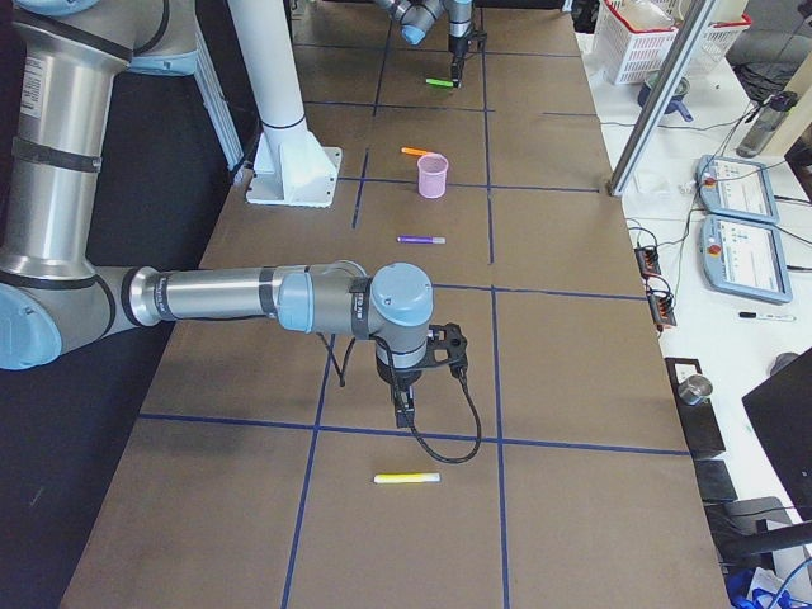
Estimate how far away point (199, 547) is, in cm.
89.0
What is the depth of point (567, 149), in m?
1.569
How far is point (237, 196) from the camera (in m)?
1.436
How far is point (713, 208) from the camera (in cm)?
152.6
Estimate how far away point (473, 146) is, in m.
1.578
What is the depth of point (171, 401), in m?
1.058
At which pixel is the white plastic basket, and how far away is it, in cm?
(632, 36), 180.1 cm
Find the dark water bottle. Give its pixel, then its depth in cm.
(764, 121), 164.5 cm
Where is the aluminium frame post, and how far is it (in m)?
(617, 185), 1.413 m
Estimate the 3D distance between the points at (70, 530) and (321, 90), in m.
1.546
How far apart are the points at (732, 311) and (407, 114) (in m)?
1.203
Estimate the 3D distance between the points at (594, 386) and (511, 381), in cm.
18.9
